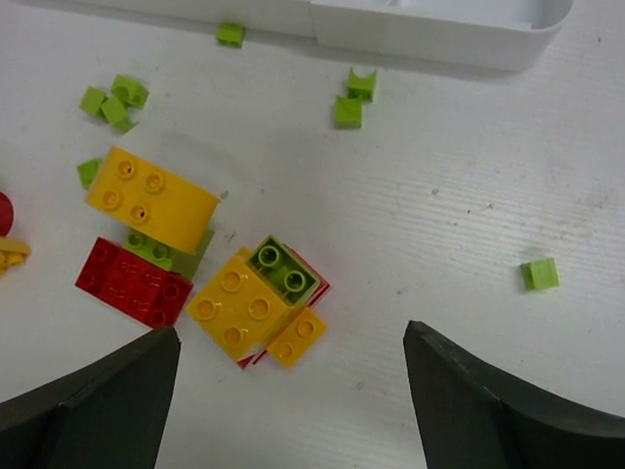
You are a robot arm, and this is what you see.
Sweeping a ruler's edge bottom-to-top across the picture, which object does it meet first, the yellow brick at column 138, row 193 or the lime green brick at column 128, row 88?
the yellow brick

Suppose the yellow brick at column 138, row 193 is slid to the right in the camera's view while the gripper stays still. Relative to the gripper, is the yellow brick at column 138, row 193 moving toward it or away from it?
toward it

